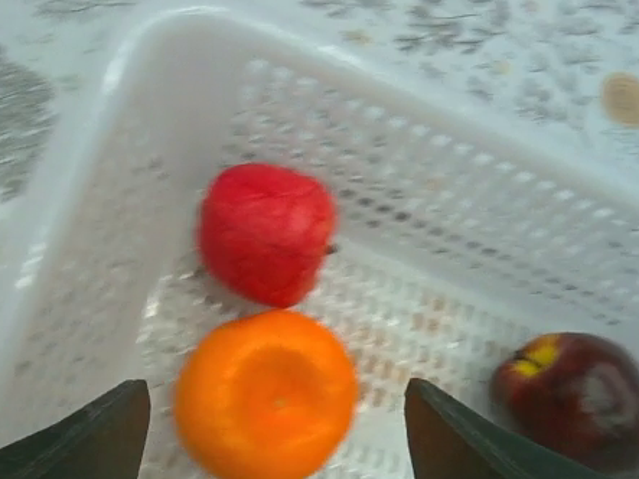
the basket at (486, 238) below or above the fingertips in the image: above
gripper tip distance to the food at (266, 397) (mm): 96
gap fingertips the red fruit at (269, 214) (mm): 112
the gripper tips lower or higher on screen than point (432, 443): higher
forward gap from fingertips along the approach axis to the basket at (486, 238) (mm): 138
